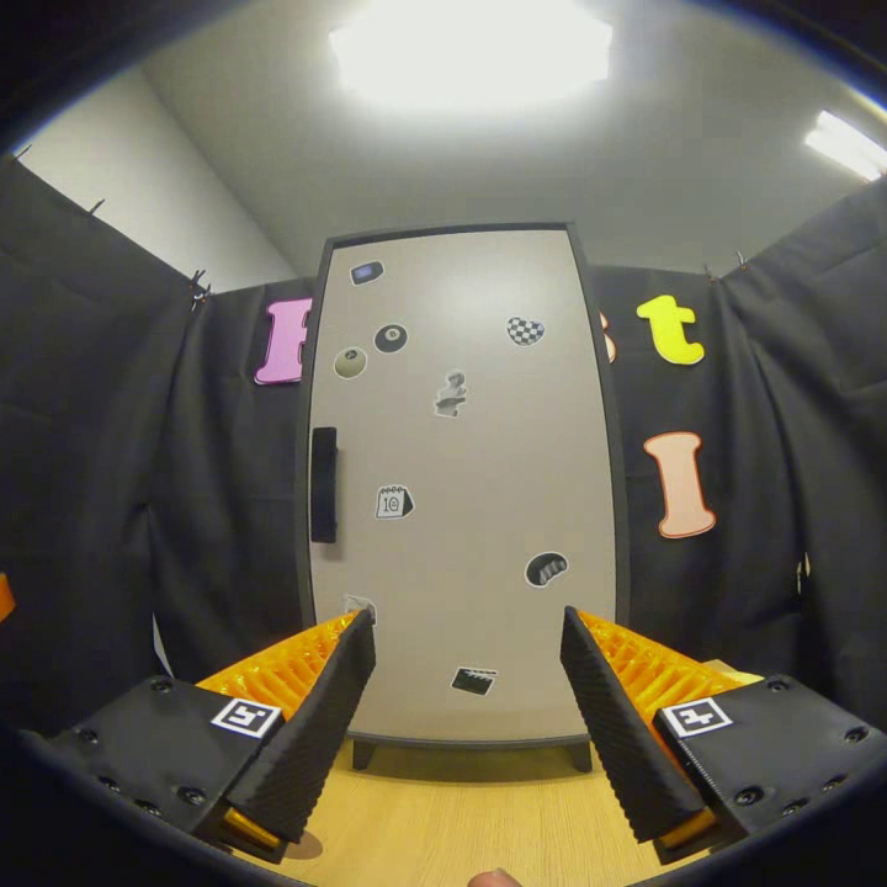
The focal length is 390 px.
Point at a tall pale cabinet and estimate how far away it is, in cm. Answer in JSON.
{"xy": [466, 493], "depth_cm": 42.2}
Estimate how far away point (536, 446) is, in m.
0.421
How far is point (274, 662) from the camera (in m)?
0.095
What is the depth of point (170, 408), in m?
0.938
